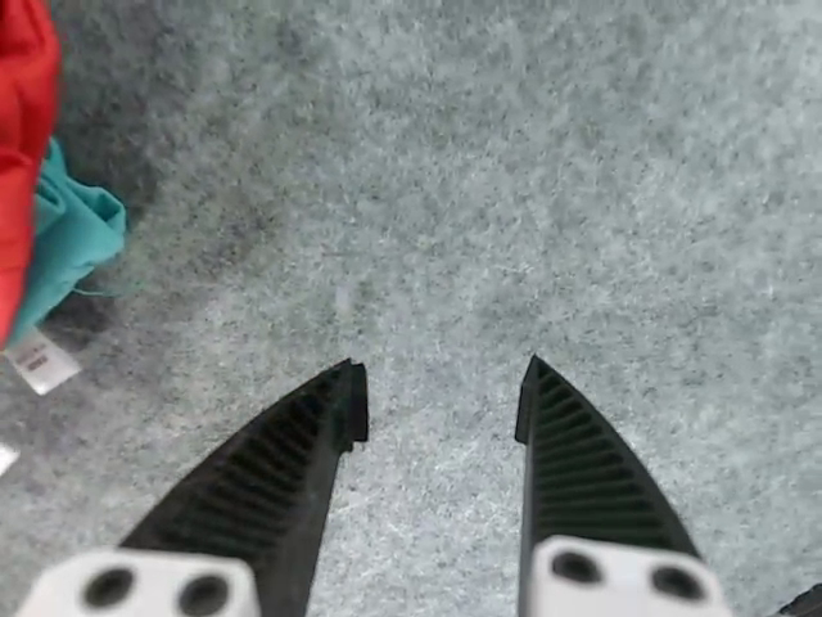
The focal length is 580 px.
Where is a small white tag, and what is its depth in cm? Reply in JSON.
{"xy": [41, 363], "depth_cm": 14.9}
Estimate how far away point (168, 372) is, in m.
0.162
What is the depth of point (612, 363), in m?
0.165
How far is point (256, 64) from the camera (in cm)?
13.5
